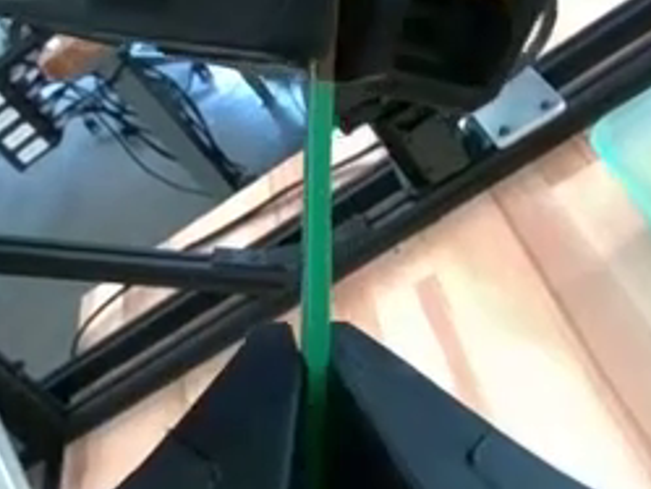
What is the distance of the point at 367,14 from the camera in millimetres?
82

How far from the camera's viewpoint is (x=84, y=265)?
1.831 ft

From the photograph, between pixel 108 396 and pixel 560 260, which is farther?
pixel 108 396

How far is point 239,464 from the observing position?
70 mm

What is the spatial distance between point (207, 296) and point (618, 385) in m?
0.322

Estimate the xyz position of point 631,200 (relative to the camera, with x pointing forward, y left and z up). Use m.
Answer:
(0.501, -0.172, 0.025)

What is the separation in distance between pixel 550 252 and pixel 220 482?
46.4 centimetres

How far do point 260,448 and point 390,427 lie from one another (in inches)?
0.53

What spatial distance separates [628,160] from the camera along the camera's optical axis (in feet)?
1.701

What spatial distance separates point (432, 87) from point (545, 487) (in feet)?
0.418

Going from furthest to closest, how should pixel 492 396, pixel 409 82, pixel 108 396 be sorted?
pixel 108 396 > pixel 492 396 > pixel 409 82

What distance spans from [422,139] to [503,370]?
0.167 meters

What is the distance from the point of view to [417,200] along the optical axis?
1.935 feet

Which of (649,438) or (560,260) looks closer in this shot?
(649,438)

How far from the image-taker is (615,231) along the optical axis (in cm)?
49.3

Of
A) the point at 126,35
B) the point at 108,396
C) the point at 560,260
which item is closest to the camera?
the point at 126,35

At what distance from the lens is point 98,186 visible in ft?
8.363

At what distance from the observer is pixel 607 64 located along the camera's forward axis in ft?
1.895

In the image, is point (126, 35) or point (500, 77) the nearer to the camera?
point (126, 35)

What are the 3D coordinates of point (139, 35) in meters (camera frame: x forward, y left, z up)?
(0.099, 0.022, 0.025)

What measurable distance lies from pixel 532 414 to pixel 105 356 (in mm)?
361

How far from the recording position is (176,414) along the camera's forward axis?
23.75 inches

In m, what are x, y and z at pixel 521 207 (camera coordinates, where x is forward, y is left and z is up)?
(0.549, -0.122, 0.023)
